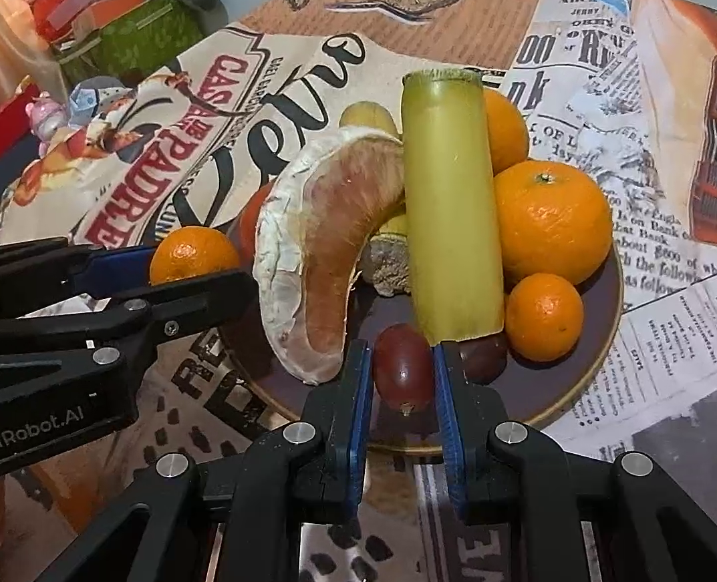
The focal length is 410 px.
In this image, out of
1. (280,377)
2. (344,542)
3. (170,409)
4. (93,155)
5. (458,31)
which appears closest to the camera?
(344,542)

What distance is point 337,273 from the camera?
16.2 centimetres

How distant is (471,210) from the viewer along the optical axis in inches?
5.83

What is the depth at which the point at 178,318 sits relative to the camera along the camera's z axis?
0.116 m

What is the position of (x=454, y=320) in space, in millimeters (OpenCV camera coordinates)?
(35, 11, 149)

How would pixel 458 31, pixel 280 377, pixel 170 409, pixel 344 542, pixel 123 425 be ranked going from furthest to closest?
pixel 458 31 > pixel 170 409 > pixel 280 377 > pixel 344 542 > pixel 123 425

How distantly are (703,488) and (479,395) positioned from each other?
125 millimetres

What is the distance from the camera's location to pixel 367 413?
0.096 m

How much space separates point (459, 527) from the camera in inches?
5.13

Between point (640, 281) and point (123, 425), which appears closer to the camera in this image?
point (123, 425)

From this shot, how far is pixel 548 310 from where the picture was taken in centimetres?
14.1

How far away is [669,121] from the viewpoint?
0.217 m

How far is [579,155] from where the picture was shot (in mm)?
227

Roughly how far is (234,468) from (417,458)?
9.1 cm

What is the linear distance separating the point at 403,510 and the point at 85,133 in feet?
1.254

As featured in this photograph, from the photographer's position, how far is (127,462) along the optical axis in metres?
0.167

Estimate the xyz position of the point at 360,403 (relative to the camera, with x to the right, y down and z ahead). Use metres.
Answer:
(0.000, 0.026, 0.094)

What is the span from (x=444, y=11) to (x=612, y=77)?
0.206 m

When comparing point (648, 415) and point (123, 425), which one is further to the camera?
point (648, 415)

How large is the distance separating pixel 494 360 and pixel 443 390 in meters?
0.060

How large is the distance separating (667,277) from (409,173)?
142 mm

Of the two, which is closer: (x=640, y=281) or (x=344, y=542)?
(x=344, y=542)

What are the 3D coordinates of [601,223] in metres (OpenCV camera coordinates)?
(0.103, -0.027, 0.152)
